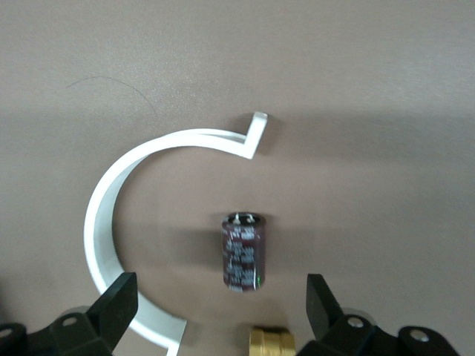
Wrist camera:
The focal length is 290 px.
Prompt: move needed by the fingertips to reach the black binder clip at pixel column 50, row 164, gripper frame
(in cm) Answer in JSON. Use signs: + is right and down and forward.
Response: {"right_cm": null, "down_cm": null, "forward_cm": null}

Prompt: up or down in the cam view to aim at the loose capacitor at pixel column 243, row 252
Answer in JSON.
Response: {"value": "up"}

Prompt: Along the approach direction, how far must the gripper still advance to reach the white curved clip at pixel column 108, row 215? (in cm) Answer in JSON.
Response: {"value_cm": 4.9}

